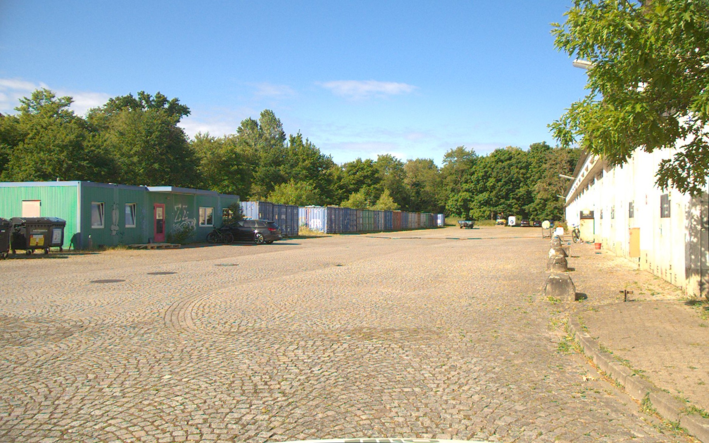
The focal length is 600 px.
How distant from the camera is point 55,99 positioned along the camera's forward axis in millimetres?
79465

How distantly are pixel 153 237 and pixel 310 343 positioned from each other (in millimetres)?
26946

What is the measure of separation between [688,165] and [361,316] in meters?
4.95

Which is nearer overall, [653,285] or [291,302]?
[291,302]

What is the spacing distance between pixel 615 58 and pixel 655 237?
9.66m

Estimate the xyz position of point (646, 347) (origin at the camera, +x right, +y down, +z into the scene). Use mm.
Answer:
(3153, 1360, 6561)

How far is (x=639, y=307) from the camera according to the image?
29.7ft

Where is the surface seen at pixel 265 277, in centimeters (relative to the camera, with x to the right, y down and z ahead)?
(-264, 157, 1661)

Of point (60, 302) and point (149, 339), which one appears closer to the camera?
point (149, 339)

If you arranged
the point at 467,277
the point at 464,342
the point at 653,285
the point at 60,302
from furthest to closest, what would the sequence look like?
the point at 467,277, the point at 653,285, the point at 60,302, the point at 464,342

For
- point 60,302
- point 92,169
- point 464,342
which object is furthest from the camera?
point 92,169

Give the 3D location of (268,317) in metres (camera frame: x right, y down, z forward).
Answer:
(-1.45, 1.50, 9.44)

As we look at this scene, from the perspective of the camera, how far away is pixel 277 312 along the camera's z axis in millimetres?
9824

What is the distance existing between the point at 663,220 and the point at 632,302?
4603mm

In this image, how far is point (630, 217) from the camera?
756 inches

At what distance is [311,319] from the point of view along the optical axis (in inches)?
362

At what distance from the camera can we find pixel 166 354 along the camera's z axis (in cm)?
682

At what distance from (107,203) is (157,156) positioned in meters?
40.5

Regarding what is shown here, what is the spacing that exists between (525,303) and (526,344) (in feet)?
10.4

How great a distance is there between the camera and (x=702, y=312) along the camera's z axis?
8469 millimetres

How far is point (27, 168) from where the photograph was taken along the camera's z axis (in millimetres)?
49985

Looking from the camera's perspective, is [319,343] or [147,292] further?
[147,292]

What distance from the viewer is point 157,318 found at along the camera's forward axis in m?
9.39
